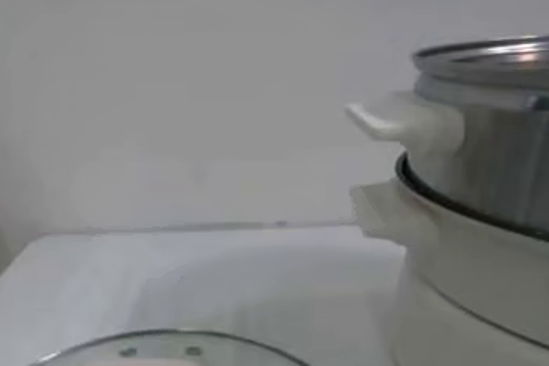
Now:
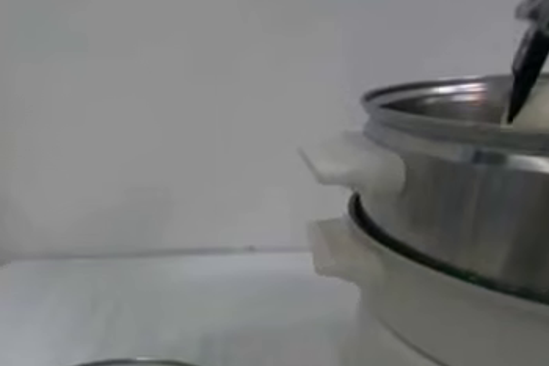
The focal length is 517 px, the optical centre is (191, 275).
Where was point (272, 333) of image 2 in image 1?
[308, 304]
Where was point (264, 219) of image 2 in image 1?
[295, 192]
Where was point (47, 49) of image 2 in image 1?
[77, 20]
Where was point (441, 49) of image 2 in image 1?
[483, 11]
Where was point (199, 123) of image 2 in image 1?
[231, 93]
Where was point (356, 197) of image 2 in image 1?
[404, 160]
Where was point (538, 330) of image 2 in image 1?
out of view
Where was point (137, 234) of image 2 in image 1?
[166, 209]
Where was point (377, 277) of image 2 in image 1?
[427, 238]
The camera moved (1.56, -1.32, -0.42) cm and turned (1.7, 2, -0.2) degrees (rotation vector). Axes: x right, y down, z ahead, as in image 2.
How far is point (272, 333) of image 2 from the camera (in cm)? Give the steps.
In image 1: (308, 304)
Lens distortion: small
With the camera's turn undone = (308, 304) rotated by (-1.7, -2, 0.2) degrees = (289, 320)
Parallax in x = 289 − 272 = 17 px
Pixels from centre = 289 − 191 = 98 px
Depth = (focal length × move right − pixels from centre × move ahead) / parallax = (517 × 1.56 − 98 × (-0.42)) / 17 = (806.52 − (-41.16)) / 17 = 847.68 / 17 = 49.9 cm
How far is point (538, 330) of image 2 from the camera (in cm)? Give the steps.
In image 1: out of view, so can't triangulate
Depth ≈ 23.3 cm
